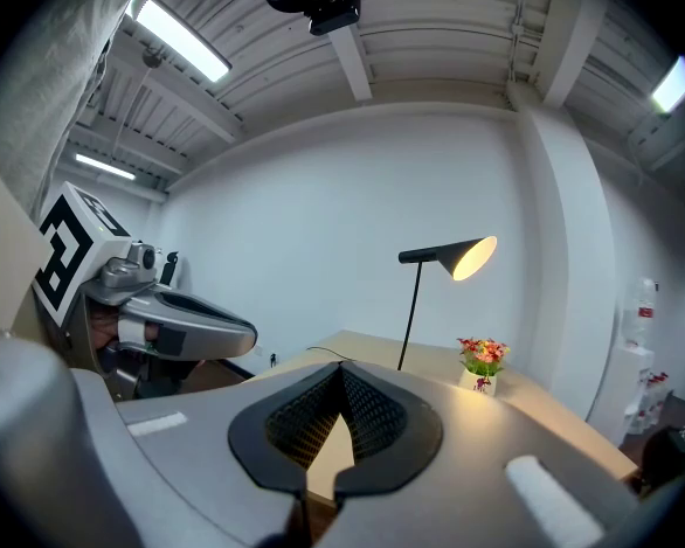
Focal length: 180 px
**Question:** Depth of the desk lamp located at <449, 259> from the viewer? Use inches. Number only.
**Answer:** 16.4

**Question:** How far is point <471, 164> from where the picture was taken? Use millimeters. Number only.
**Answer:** 980

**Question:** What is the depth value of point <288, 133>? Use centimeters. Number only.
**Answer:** 157.7

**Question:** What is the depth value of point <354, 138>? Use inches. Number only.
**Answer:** 51.3

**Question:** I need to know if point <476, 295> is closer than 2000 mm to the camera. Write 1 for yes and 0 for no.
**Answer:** 1

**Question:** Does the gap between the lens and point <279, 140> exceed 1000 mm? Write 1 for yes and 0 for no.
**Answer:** 1

